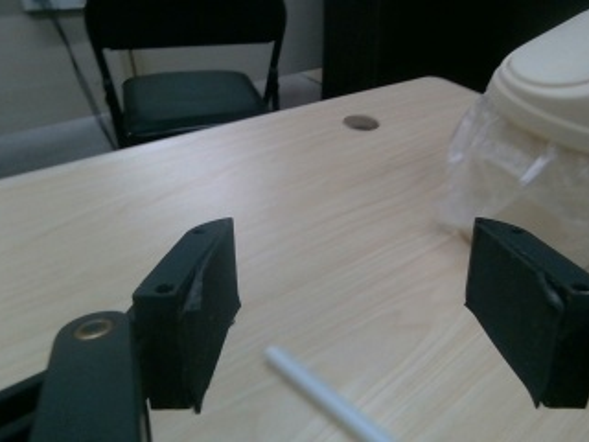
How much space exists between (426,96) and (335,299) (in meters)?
0.451

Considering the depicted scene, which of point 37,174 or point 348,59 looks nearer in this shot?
point 37,174

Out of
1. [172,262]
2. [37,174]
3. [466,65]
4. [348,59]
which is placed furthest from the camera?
[348,59]

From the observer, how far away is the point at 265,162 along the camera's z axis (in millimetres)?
448

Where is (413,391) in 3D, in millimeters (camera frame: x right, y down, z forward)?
(75, 108, 248)

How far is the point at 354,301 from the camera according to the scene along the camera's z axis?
0.302 meters

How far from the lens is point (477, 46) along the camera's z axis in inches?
44.40

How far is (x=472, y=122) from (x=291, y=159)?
7.81 inches

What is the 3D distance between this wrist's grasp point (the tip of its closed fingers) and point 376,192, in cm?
31.1

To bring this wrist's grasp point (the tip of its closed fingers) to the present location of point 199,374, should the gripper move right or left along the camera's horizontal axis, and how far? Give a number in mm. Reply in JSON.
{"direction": "left", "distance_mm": 34}

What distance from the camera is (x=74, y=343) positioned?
63mm

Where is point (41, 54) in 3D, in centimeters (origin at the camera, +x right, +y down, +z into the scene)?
(-74.4, -49.1, 119.9)

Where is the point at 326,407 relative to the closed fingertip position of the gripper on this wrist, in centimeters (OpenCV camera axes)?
(0.4, 10.7, 12.8)

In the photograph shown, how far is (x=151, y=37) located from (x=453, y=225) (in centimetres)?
82.2

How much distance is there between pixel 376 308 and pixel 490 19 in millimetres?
1097

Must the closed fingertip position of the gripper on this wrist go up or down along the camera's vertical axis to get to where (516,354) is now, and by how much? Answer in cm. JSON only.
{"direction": "down", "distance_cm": 2.1}

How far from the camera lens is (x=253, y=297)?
30.2 cm

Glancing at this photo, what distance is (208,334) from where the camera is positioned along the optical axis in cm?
8.0

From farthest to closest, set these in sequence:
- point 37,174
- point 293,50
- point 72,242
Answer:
point 293,50 > point 37,174 > point 72,242

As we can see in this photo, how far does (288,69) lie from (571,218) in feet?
5.043

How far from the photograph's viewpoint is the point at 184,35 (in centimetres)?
90.8

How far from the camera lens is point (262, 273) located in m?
0.321

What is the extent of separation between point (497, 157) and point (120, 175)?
0.354 meters

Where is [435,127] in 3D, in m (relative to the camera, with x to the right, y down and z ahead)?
(0.194, -0.128, 0.539)

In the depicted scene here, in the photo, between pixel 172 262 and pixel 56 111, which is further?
pixel 56 111

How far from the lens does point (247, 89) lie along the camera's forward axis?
118.4 centimetres

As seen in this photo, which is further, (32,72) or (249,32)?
(32,72)
